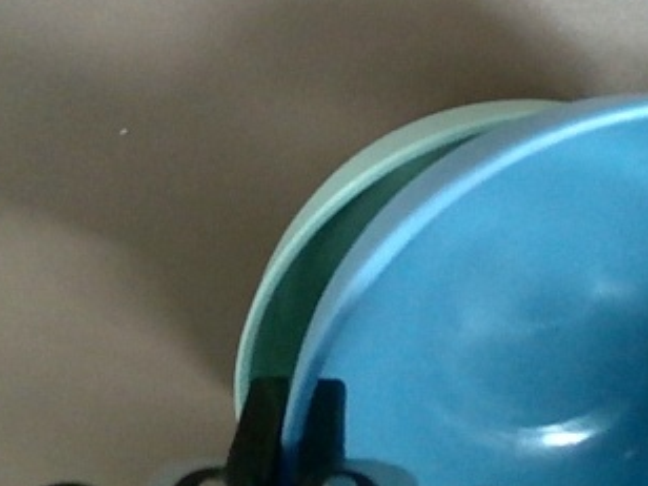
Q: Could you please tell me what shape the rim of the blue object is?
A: Curved, like part of a circle.
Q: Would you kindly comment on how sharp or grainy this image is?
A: The image is somewhat soft and grainy, with little fine detail.
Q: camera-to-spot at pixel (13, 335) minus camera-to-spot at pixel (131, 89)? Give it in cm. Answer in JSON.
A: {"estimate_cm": 3.6}
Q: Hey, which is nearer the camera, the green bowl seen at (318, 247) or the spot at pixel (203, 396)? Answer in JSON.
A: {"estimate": "green bowl seen at (318, 247)"}
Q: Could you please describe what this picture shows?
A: A blue bowl sits inside or over a green bowl on a plain brownish surface, with dark gripper fingers on either side of the blue bowl's rim at the bottom of the view.
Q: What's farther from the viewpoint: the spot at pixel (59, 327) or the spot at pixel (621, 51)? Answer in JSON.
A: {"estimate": "spot at pixel (59, 327)"}
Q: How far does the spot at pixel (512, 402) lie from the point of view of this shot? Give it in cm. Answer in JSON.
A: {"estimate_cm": 20.2}
